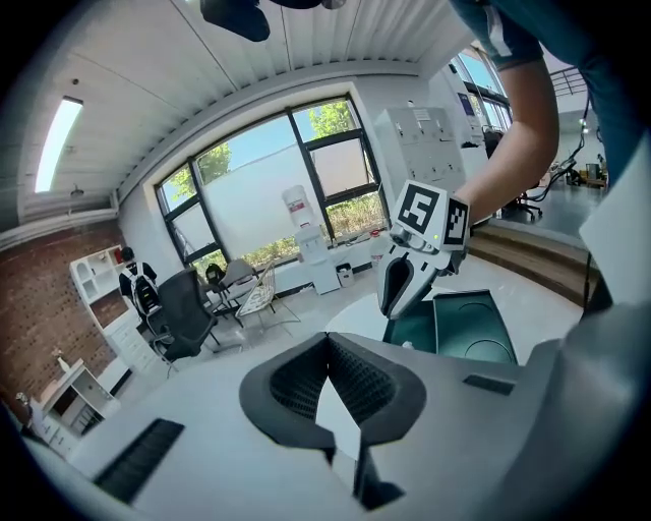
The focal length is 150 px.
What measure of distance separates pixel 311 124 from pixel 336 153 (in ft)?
2.30

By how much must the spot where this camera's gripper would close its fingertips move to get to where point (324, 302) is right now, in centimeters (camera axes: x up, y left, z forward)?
(-59.6, 0.7, 204.3)

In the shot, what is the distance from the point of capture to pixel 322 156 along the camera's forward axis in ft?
8.21

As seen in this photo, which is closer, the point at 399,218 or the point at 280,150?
the point at 399,218

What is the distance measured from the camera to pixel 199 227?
264.1 centimetres

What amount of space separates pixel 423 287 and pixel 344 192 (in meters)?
2.84

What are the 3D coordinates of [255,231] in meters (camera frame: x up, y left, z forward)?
(0.492, 1.305, 2.745)

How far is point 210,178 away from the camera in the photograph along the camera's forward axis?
236.4 centimetres

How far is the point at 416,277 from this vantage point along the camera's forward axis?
0.648ft

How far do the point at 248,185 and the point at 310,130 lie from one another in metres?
1.51

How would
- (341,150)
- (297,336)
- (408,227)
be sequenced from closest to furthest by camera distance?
1. (408,227)
2. (297,336)
3. (341,150)

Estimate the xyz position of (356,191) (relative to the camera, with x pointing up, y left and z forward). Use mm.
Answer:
(1238, -594, 2735)

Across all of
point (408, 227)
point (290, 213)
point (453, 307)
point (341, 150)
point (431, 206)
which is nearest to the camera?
point (431, 206)

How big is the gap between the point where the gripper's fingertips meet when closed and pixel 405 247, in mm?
175

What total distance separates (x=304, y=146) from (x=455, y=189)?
261.3 centimetres

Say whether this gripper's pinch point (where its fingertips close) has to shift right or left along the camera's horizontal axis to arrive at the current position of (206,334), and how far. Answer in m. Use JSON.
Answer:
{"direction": "left", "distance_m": 1.178}

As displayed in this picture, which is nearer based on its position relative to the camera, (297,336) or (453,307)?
(453,307)

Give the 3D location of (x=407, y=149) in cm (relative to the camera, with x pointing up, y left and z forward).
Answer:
(147.8, -112.1, 169.3)

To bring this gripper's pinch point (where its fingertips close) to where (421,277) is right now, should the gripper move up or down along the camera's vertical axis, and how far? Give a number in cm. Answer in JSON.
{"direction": "up", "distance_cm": 2.6}

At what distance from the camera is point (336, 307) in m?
1.96

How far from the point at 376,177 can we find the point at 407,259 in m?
2.96

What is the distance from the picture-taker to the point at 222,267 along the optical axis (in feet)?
9.59

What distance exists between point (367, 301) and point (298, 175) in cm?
259.6

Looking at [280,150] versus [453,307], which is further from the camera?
[280,150]

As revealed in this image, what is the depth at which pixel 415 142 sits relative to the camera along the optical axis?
5.454 feet

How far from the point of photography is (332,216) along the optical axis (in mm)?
2858

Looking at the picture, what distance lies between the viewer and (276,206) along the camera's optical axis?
264.8 centimetres
